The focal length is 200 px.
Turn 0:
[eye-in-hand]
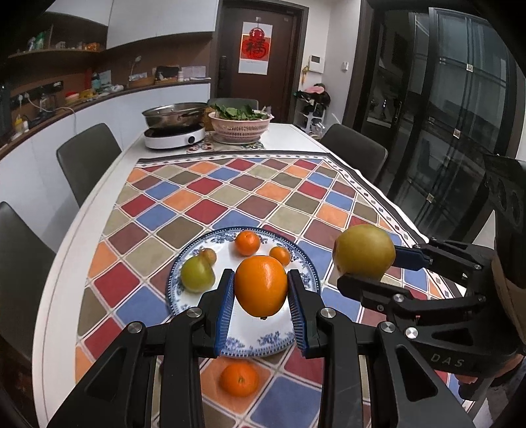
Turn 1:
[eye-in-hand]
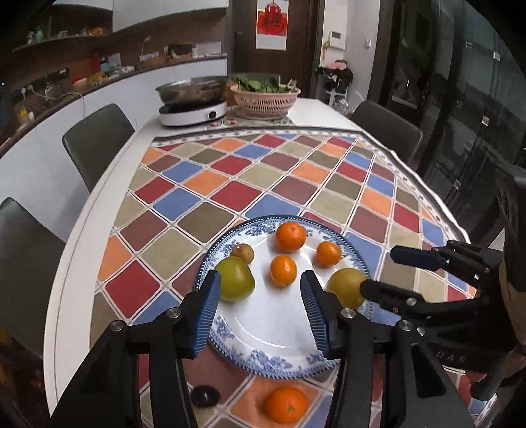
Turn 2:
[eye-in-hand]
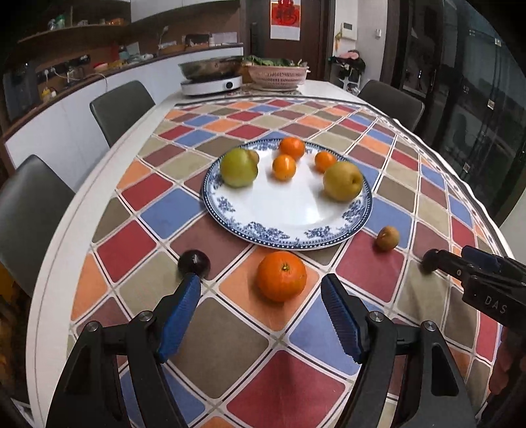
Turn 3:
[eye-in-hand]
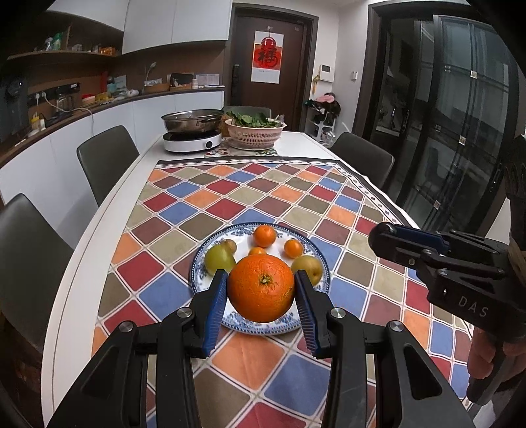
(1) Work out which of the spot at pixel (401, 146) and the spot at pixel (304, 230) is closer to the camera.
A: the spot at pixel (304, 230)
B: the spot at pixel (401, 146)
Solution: A
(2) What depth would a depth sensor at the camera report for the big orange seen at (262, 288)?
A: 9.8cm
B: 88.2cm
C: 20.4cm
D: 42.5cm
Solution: A
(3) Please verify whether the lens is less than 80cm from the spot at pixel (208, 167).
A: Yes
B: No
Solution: A
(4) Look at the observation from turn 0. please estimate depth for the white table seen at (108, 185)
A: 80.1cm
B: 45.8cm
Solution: B
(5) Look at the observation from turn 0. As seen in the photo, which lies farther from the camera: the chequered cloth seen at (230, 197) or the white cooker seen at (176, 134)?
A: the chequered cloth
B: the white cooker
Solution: B
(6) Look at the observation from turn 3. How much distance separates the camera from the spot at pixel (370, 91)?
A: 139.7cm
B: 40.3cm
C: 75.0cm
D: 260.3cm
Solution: A
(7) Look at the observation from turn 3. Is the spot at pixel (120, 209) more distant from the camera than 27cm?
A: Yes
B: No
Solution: A
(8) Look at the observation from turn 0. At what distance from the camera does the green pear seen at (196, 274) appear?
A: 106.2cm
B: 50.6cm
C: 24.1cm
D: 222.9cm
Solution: C
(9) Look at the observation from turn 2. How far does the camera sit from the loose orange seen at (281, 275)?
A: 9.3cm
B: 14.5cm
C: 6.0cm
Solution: B
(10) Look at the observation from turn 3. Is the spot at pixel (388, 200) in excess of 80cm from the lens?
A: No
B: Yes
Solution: A
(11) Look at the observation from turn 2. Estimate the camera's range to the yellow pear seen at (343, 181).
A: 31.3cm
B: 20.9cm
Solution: B
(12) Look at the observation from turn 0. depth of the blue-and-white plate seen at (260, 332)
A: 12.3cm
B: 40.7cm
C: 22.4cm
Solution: C
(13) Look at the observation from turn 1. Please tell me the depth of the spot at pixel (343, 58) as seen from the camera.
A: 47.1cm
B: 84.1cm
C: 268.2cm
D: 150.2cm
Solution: D
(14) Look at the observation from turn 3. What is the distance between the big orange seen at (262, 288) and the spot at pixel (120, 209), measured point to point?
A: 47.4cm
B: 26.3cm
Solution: A
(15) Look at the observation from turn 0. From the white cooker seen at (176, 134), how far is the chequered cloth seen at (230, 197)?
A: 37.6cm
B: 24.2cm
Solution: A
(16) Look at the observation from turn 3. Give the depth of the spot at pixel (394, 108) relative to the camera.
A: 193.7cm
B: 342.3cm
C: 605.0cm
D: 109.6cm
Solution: A
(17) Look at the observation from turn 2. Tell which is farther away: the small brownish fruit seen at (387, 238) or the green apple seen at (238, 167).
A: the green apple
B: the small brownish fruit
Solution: A
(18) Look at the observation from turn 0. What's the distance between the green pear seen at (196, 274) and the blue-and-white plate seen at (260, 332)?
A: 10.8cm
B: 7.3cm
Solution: A
